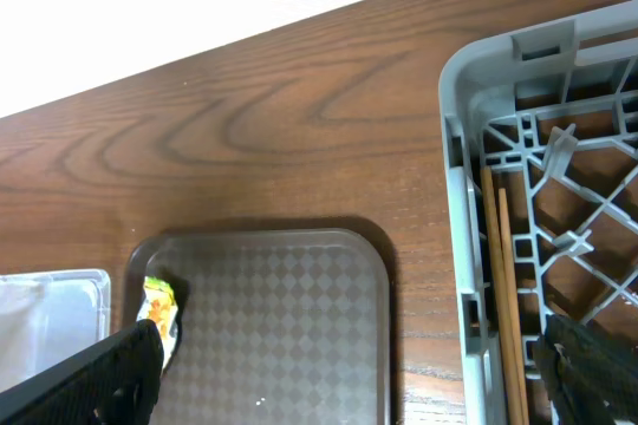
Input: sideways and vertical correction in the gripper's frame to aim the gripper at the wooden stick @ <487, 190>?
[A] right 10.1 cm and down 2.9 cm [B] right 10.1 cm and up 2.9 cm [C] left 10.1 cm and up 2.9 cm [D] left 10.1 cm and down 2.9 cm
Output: [A]
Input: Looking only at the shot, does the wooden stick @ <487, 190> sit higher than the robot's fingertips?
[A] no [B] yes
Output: [B]
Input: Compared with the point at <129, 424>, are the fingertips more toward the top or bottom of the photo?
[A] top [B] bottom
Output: [A]
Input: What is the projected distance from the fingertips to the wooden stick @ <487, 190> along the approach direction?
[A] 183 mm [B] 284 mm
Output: [A]
